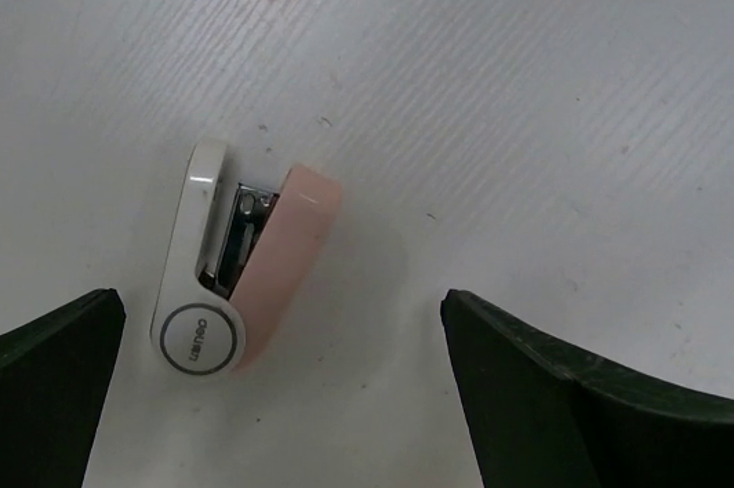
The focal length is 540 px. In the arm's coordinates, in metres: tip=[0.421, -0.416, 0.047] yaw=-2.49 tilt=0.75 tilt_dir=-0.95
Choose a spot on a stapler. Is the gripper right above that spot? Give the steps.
Stapler: at (224, 302)
Going straight down, the gripper lands at: (282, 300)
Gap right in the picture ≈ -0.015 m
Gap up in the picture ≈ 0.000 m
Picture right, in the arm's axes = (cos(yaw), sin(yaw)) = (cos(-2.49), sin(-2.49)) = (-0.795, -0.606)
Picture up, in the arm's axes = (-sin(yaw), cos(yaw)) = (0.606, -0.795)
Move = gap right × picture right + gap up × picture up = -0.015 × (-0.795, -0.606) + 0.000 × (0.606, -0.795) = (0.012, 0.009) m
New position = tip + move = (0.421, -0.416) + (0.012, 0.009) = (0.433, -0.407) m
Distance to move = √(0.012² + 0.009²) = 0.015 m
Lined up (within 0.02 m)? 0.015 < 0.02, so yes
